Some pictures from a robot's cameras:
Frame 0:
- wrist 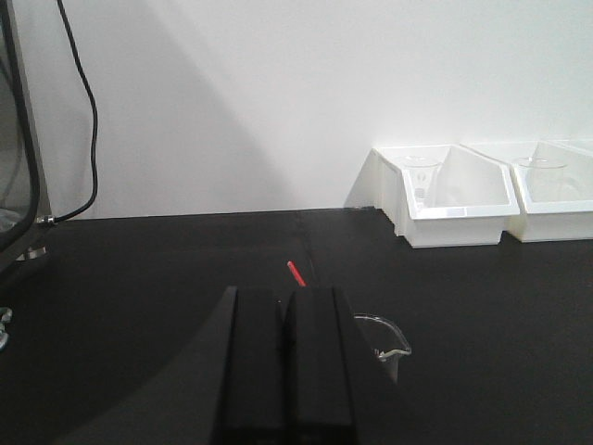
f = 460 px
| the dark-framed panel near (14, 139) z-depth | 625 millimeters |
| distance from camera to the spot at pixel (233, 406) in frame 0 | 76 millimeters |
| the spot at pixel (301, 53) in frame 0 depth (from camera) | 784 millimeters |
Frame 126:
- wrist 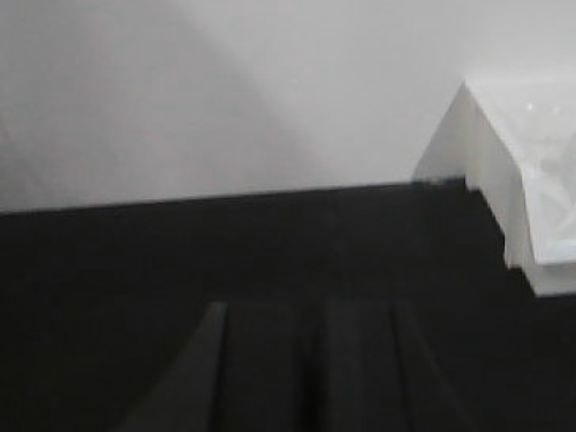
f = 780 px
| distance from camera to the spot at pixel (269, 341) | 103 millimeters |
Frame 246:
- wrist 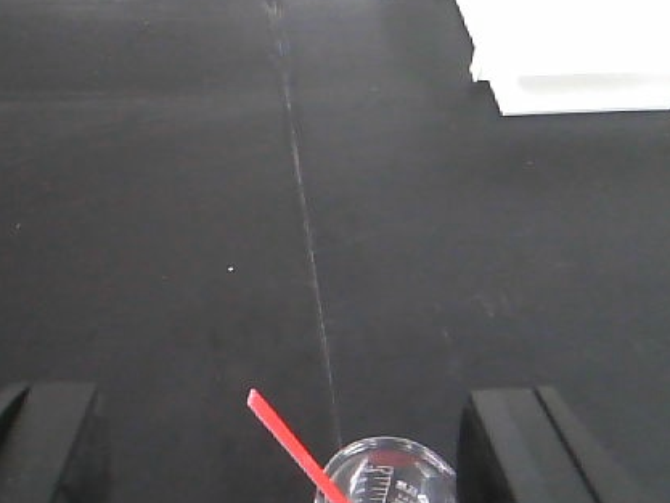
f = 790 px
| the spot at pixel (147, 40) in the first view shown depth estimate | 764 millimeters |
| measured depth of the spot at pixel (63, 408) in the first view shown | 379 millimeters |
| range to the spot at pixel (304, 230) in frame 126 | 762 millimeters |
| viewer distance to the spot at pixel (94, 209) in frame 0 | 840 millimeters |
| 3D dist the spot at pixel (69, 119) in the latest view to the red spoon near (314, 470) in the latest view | 360 millimeters |
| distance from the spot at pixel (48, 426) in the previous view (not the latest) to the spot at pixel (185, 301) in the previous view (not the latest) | 156 millimeters |
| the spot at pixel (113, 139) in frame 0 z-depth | 807 millimeters |
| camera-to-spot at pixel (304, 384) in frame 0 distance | 79 millimeters |
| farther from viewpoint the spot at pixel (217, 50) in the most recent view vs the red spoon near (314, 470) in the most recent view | the spot at pixel (217, 50) in the most recent view |
